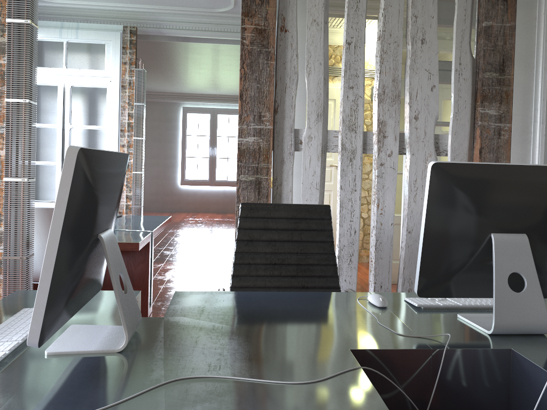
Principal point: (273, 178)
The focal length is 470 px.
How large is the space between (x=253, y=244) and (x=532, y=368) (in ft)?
3.98

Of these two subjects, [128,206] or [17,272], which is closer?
[17,272]

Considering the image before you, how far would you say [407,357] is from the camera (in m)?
1.20

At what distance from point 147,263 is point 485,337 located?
9.13 ft

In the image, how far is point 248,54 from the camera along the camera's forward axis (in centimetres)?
240

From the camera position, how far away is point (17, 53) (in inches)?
93.4

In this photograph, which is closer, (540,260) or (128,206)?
(540,260)

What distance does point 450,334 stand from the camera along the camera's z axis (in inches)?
49.6

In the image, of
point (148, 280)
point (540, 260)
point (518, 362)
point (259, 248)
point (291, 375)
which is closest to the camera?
point (291, 375)

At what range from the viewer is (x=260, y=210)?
2.13 metres

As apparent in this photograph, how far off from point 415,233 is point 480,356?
1.35 metres

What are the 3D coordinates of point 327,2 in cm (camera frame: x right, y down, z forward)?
(28, -93, 248)

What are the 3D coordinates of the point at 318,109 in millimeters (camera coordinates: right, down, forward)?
(234, -364, 2482)

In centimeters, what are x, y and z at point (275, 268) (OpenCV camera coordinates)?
(1, 40, 209)

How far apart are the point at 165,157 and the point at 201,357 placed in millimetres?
11224

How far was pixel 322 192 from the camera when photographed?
8.22 feet

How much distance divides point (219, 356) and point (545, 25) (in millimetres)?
2435

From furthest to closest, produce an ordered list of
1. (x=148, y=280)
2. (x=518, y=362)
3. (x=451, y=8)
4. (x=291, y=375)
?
(x=451, y=8), (x=148, y=280), (x=518, y=362), (x=291, y=375)

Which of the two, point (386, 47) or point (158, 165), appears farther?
point (158, 165)

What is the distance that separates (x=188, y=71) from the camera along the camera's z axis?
30.0 feet

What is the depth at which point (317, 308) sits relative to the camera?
1533mm

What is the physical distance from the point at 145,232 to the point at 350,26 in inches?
85.9

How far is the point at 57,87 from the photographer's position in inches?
227
